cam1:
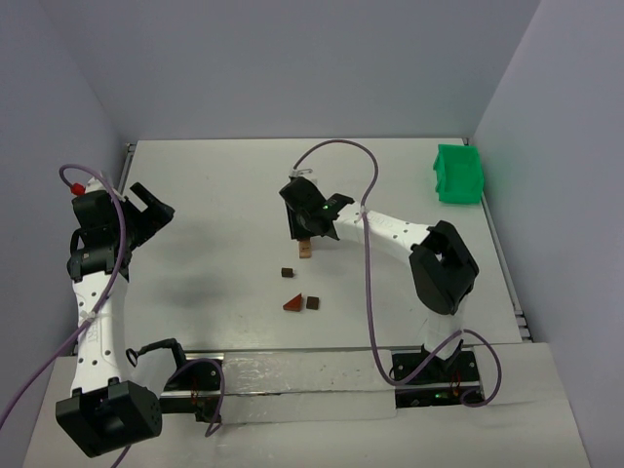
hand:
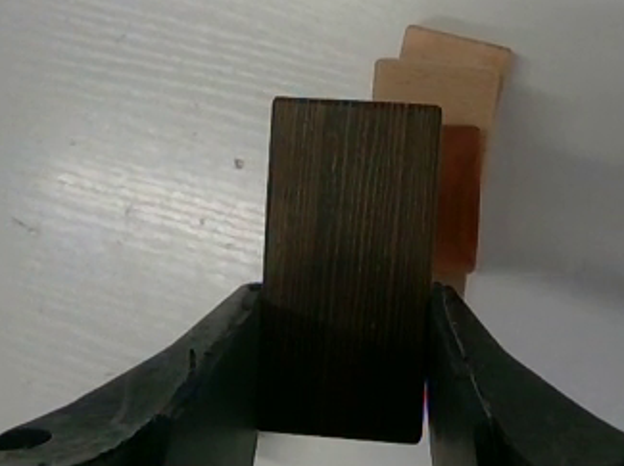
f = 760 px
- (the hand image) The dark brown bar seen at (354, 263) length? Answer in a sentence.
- The maximum extent of the dark brown bar seen at (354, 263) is roughly 5.9cm.
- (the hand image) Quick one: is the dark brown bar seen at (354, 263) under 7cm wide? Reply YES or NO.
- YES
